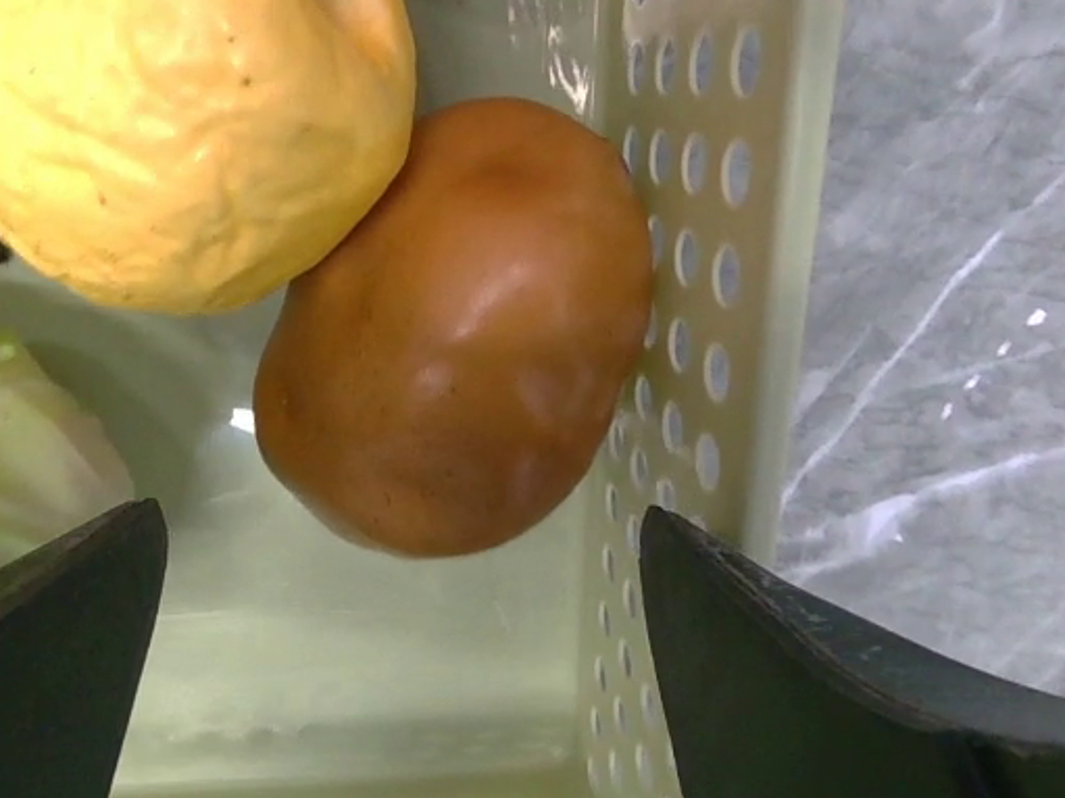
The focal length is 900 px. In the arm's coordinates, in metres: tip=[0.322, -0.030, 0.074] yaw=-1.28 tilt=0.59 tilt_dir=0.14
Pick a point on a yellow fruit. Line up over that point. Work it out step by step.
Yellow fruit: pixel (165, 59)
Going straight down, the gripper lands at: (398, 506)
Error right in the picture ≈ -0.031 m
Error up in the picture ≈ 0.071 m
Picture right, in the arm's axes = (cos(yaw), sin(yaw)) = (cos(-1.28), sin(-1.28)) = (0.287, -0.958)
Picture up, in the arm's axes = (-sin(yaw), cos(yaw)) = (0.958, 0.287)
Move = error right * picture right + error up * picture up = -0.031 * (0.287, -0.958) + 0.071 * (0.958, 0.287) = (0.059, 0.050) m
Target = tip + move = (0.322, -0.030) + (0.059, 0.050) = (0.381, 0.020) m
Distance to move = sqrt(0.059^2 + 0.050^2) = 0.077 m
Lined up before moving (within 0.02 m)? 0.077 >= 0.02, so no
